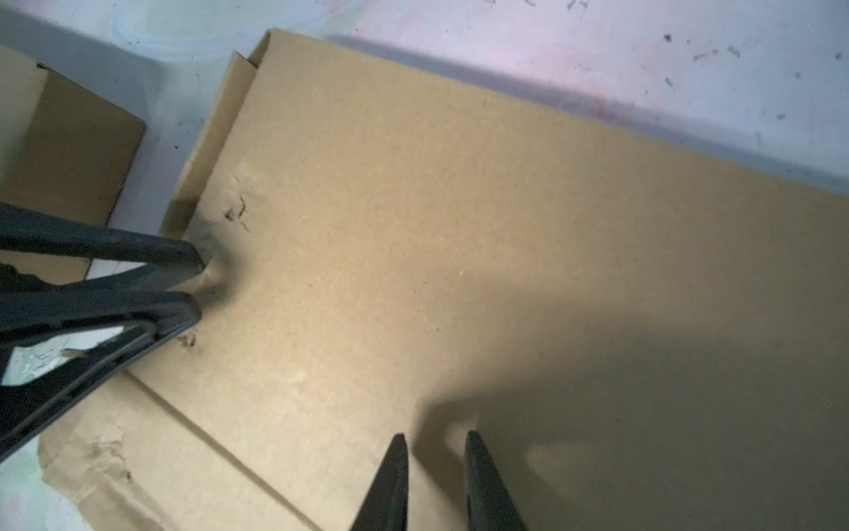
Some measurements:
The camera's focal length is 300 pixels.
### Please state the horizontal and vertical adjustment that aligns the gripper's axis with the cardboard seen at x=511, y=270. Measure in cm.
It's 2.7 cm right and 4.5 cm up in the gripper's frame.

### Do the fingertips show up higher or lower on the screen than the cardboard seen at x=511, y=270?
In the camera image, the fingertips appear lower than the cardboard seen at x=511, y=270.

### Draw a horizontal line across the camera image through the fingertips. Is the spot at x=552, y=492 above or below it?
The spot at x=552, y=492 appears below the fingertips in the camera image.

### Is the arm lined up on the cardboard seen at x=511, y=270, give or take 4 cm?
No.

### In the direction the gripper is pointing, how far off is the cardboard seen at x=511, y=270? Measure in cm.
Around 2.7 cm forward.

